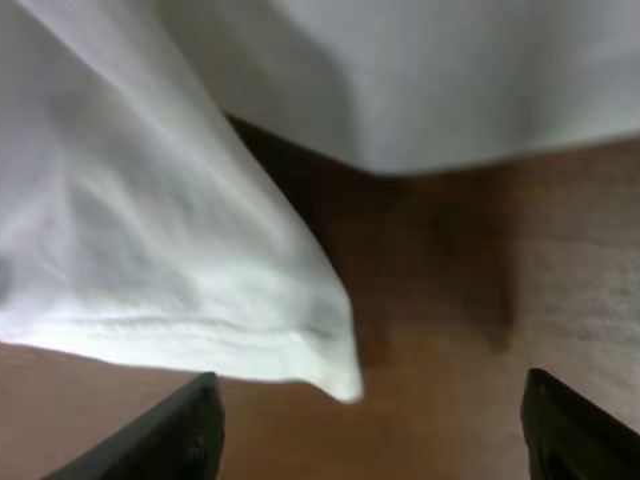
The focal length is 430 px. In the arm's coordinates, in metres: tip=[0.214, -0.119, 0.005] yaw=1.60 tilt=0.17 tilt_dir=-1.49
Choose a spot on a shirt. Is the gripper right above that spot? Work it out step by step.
Shirt: at (148, 254)
Going straight down, the gripper lands at: (384, 344)
Offset right in the image ~ -0.057 m
Offset up in the image ~ 0.022 m
Image right, in the arm's axes = (cos(yaw), sin(yaw)) = (cos(1.60), sin(1.60)) = (-0.029, 1.000)
Image up, in the arm's axes = (-sin(yaw), cos(yaw)) = (-1.000, -0.029)
Move = offset right * image right + offset up * image up = -0.057 * (-0.029, 1.000) + 0.022 * (-1.000, -0.029) = (-0.020, -0.058) m
Target = tip + move = (0.214, -0.119) + (-0.020, -0.058) = (0.194, -0.177) m
Length of the move = sqrt((-0.020)**2 + (-0.058)**2) = 0.061 m
Lined up (within 0.02 m)? 0.061 >= 0.02, so no
